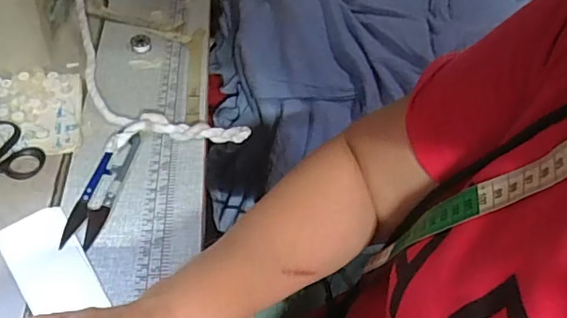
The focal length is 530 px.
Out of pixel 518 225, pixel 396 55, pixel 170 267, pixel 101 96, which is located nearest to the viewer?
pixel 518 225

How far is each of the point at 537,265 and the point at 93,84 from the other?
1.340 ft

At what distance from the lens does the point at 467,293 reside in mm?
283

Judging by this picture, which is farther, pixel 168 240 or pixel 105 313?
pixel 168 240

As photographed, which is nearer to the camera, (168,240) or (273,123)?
(168,240)

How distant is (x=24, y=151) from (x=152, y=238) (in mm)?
144

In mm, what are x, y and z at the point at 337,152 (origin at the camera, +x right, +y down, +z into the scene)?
(40, -5, 399)

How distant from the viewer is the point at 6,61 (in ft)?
1.642

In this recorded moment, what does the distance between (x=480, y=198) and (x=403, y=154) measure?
0.244 feet

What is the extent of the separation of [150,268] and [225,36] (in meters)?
0.398

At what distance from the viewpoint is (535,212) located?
0.843ft

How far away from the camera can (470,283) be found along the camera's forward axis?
0.282m

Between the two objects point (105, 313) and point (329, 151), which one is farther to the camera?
point (329, 151)

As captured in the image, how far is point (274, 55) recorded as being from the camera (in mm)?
629

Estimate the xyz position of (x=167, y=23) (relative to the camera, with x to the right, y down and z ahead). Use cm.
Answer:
(-12.9, -15.1, 59.4)

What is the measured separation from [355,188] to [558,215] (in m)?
0.154

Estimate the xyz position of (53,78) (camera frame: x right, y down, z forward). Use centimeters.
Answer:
(-22.2, -7.8, 51.4)

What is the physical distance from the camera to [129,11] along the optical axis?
1.972ft

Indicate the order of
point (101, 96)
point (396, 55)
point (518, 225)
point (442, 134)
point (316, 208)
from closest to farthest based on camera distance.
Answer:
point (518, 225), point (442, 134), point (316, 208), point (101, 96), point (396, 55)

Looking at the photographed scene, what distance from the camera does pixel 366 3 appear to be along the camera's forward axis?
0.651 metres

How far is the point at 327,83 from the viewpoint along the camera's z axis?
62.3 centimetres

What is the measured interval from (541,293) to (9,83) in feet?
1.561

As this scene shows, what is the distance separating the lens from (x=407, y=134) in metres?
0.352
